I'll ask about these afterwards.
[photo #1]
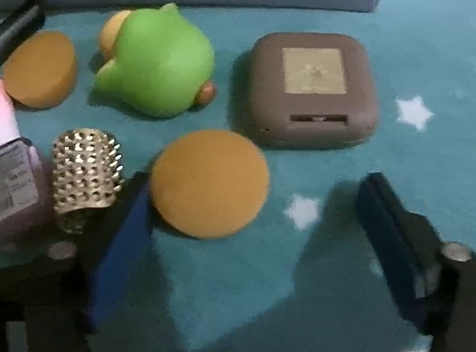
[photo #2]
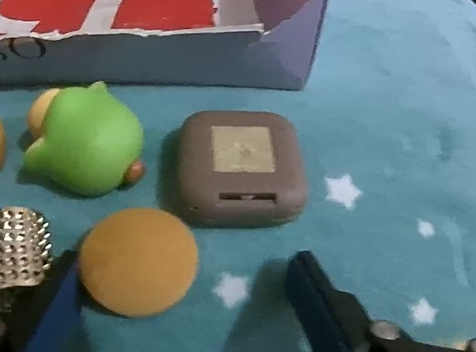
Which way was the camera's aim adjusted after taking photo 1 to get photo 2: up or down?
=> Up
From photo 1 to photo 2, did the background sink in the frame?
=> Yes
